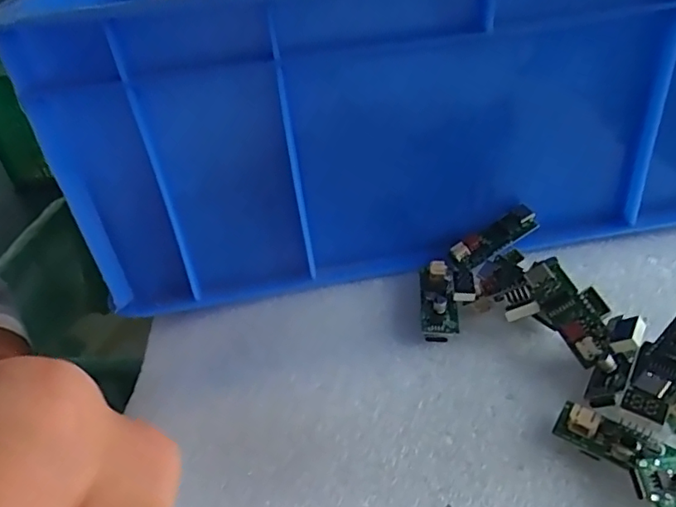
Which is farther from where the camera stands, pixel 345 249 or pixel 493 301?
pixel 345 249

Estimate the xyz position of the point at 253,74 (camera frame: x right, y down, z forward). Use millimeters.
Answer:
(-29, -61, 194)

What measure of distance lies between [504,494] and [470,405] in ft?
0.105

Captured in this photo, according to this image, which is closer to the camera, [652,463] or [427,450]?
[652,463]

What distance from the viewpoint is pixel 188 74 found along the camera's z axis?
0.641 feet

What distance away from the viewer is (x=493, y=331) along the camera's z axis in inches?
8.48

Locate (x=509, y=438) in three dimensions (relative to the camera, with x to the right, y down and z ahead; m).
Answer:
(0.053, 0.057, 0.175)

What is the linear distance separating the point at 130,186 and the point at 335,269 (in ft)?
0.300

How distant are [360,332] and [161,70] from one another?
12.1 centimetres

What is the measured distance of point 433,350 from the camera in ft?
0.691

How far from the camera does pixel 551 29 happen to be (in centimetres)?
20.0

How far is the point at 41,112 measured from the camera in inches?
7.75

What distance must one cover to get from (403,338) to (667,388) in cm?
8.9

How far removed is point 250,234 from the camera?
0.764 ft

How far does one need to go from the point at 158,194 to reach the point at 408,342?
0.111m

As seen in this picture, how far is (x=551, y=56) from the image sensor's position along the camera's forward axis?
23.1 centimetres

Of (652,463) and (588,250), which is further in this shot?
(588,250)

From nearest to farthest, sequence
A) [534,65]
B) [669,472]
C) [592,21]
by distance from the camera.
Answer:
1. [669,472]
2. [592,21]
3. [534,65]

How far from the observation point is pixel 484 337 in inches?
8.40

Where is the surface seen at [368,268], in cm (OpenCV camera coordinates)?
(1.3, 0.7, 25.0)

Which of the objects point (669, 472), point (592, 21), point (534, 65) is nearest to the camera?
point (669, 472)

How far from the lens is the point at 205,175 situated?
0.218 meters

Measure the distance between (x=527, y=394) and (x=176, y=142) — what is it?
15.3cm
